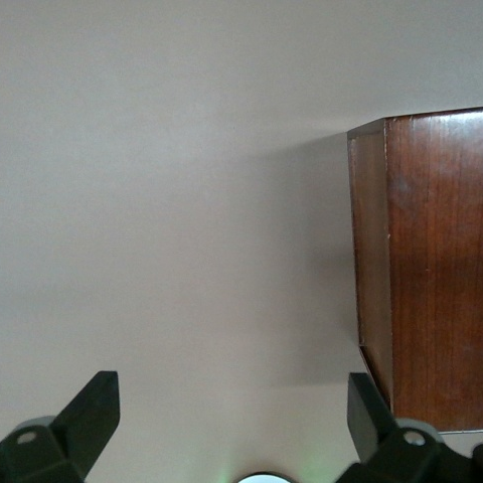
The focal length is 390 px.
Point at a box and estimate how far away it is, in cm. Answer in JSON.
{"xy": [475, 271], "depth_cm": 38.7}
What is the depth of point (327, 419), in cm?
67.4
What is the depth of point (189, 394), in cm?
67.9
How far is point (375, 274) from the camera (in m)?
0.459
